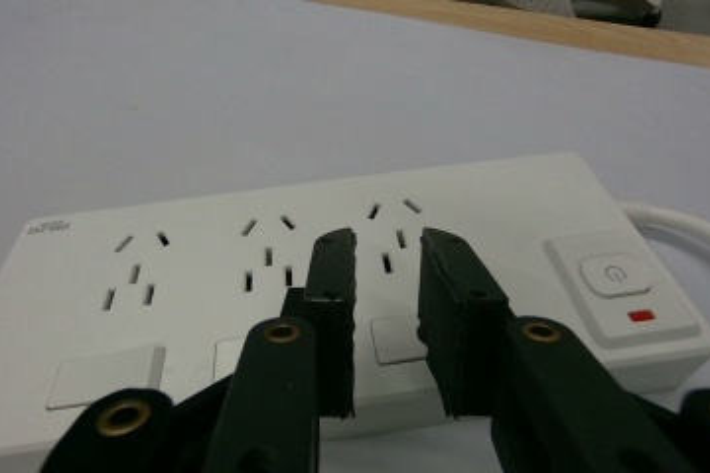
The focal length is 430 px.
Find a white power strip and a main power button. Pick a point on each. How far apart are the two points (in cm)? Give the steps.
White power strip: at (135, 290), depth ≈ 13.4 cm
Main power button: at (616, 278), depth ≈ 12.2 cm
Gap across the image ≈ 14.4 cm
Depth gap = 13.4 − 12.2 = 1.2 cm
Total distance = √(gap across the image² + depth gap²) = √(14.4² + 1.2²) = 14.4 cm
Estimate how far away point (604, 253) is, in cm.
12.9
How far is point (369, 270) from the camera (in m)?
0.132
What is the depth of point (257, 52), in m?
0.288
